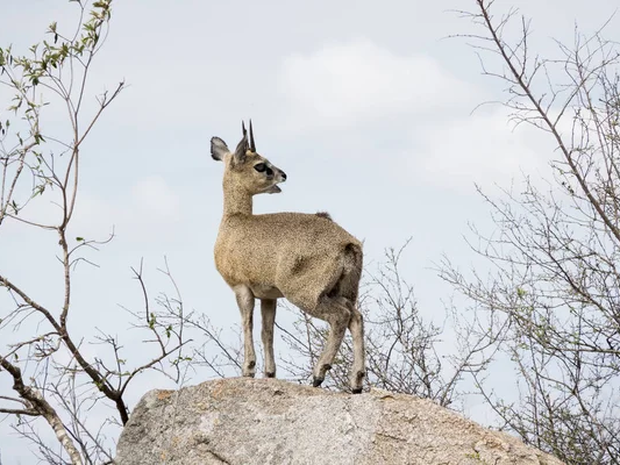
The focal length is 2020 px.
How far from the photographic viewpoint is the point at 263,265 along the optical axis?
19357mm

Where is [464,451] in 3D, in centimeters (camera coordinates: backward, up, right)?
(-1540, -167, 118)

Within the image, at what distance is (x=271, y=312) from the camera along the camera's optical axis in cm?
2020

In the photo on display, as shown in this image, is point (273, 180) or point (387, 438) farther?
point (273, 180)

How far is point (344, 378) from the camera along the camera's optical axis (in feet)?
86.2

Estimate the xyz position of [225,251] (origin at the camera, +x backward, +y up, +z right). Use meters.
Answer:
(-20.07, -0.19, -0.84)

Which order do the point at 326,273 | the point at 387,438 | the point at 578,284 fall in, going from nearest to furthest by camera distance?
1. the point at 387,438
2. the point at 326,273
3. the point at 578,284

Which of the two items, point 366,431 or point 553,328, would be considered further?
point 553,328

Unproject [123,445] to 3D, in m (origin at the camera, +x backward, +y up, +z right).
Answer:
(-18.12, -1.91, -1.67)

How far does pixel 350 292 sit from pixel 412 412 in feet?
12.7

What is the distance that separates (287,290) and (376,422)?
139 inches

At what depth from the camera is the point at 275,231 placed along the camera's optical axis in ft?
64.5

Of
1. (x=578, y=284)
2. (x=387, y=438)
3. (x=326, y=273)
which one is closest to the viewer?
(x=387, y=438)

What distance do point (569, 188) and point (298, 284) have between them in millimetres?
5778

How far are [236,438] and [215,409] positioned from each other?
22.5 inches

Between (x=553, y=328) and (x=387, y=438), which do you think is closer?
(x=387, y=438)

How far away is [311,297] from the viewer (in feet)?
61.5

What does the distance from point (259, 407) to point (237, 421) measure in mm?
222

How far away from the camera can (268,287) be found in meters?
19.5

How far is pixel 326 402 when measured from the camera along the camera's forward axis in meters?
16.3

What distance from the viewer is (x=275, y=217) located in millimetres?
20249

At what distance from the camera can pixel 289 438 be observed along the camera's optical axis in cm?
1626

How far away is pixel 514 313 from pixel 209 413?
25.0 feet
